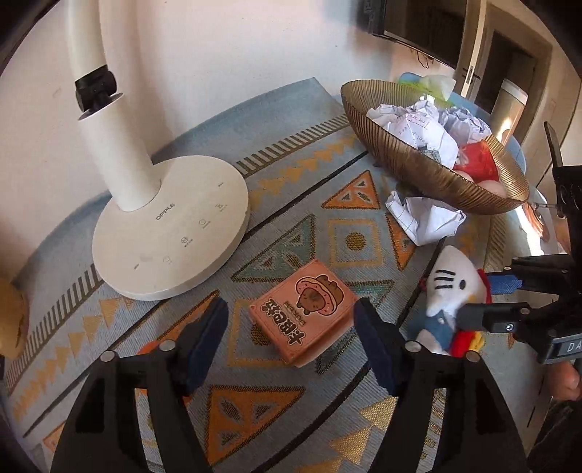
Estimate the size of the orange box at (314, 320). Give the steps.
Physical span ~ 4.6 cm
Edge pixels: (284, 280), (332, 344)
Span in pixels = sqrt((332 - 284)**2 + (344 - 280)**2) = 80 px
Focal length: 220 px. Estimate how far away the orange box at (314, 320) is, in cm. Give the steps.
Depth = focal length * physical span / span in pixels = 220 * 4.6 / 80 = 12.6 cm
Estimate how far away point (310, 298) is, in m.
0.123
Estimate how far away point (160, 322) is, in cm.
13.1
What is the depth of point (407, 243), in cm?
17.5
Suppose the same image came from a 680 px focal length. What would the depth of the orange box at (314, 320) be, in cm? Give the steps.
Depth = focal length * physical span / span in pixels = 680 * 4.6 / 80 = 39.1 cm
